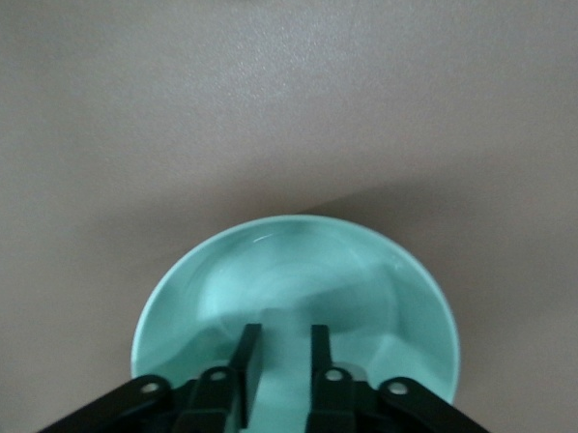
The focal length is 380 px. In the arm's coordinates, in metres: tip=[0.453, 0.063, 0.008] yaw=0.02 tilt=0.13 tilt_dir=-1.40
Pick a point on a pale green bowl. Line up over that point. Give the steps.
Pale green bowl: at (288, 274)
Where the gripper would land: (286, 341)
Offset right in the picture ~ 0.003 m
Offset up in the picture ~ 0.032 m
Picture right, in the arm's axes = (cos(yaw), sin(yaw)) = (cos(0.02), sin(0.02)) = (1.000, 0.020)
Picture up, in the arm's axes = (-sin(yaw), cos(yaw)) = (-0.020, 1.000)
Move = offset right * picture right + offset up * picture up = 0.003 * (1.000, 0.020) + 0.032 * (-0.020, 1.000) = (0.002, 0.032) m
Target = tip + move = (0.453, 0.063) + (0.002, 0.032) = (0.455, 0.095) m
Distance to move = sqrt(0.002**2 + 0.032**2) = 0.032 m
Lined up before the move (within 0.02 m)? 0.032 >= 0.02, so no
